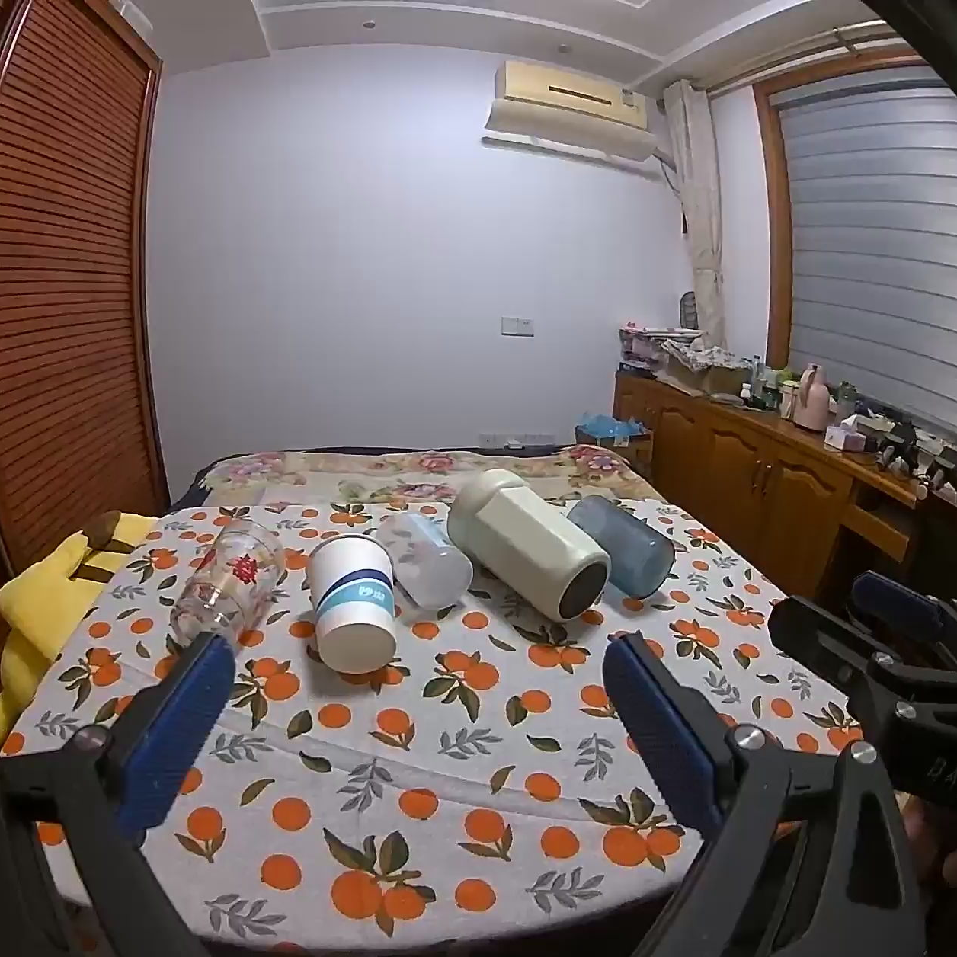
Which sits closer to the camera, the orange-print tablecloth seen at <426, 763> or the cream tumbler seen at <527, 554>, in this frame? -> the orange-print tablecloth
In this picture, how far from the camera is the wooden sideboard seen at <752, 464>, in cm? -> about 140.7 centimeters
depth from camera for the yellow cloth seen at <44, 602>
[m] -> about 0.434 meters
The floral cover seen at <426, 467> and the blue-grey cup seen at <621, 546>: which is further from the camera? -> the floral cover
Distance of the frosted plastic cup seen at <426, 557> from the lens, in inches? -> about 14.3 inches
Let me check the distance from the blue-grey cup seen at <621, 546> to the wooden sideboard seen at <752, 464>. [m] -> about 1.471 meters
